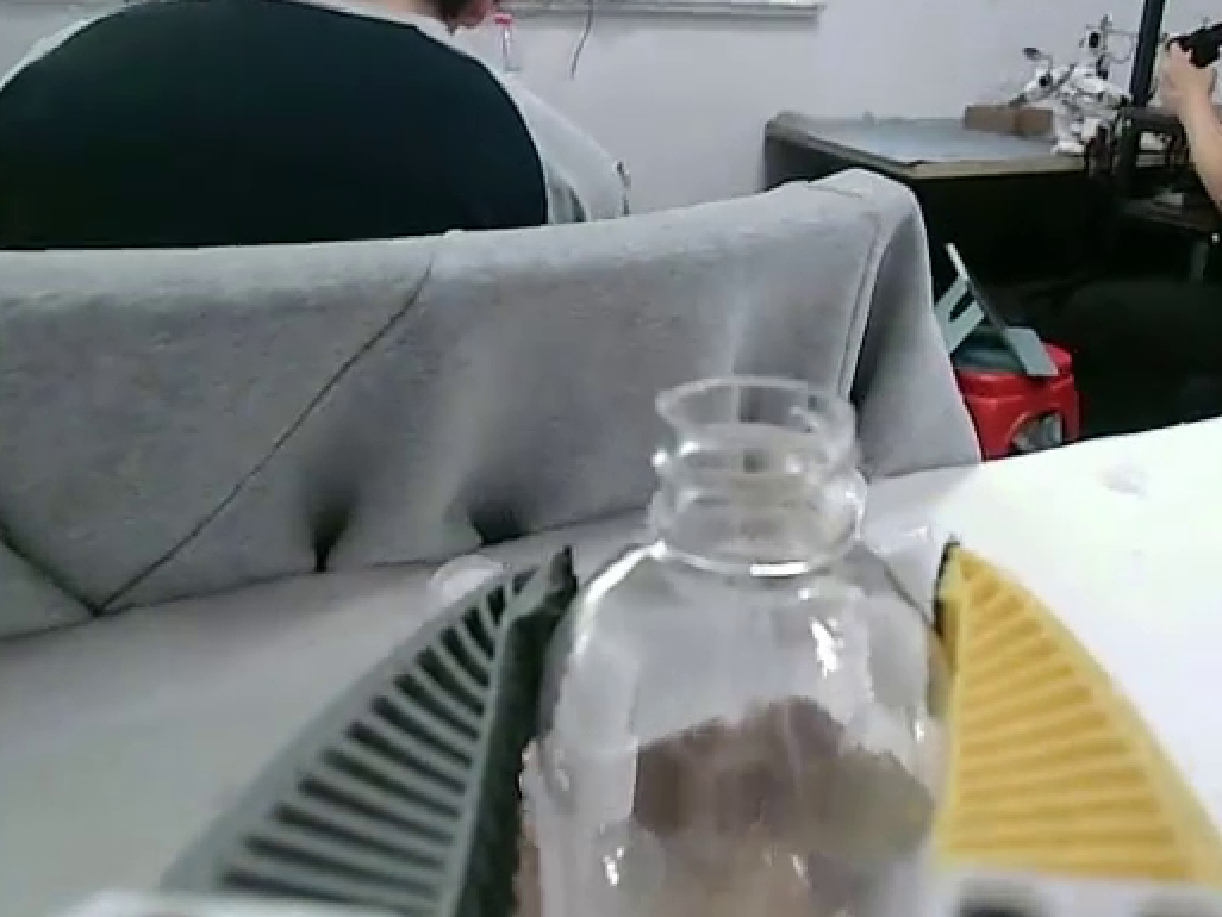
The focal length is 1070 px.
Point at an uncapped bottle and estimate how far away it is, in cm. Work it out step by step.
Position in the image: (742, 737)
Opposite edges: (553, 650), (934, 650)
Size in pixels = 934 - 553 = 381 px
Real size: about 3.8 cm
Depth = focal length * real size / size in pixels = 1070 * 3.8 / 381 = 10.7 cm
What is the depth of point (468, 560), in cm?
46.9
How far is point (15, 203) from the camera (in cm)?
55.5
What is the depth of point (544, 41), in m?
1.882
